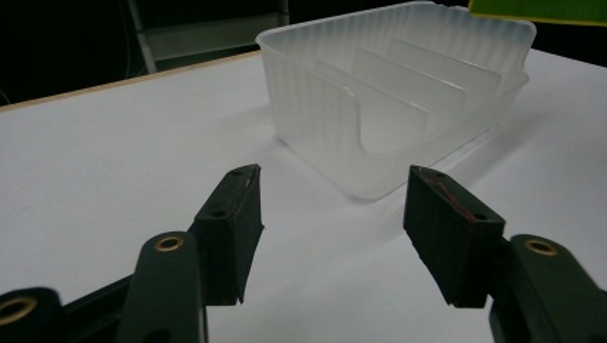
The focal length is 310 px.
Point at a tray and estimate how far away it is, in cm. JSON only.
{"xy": [401, 116], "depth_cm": 25.5}
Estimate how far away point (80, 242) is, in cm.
20.7
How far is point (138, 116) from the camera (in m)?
0.328
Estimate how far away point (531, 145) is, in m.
0.304
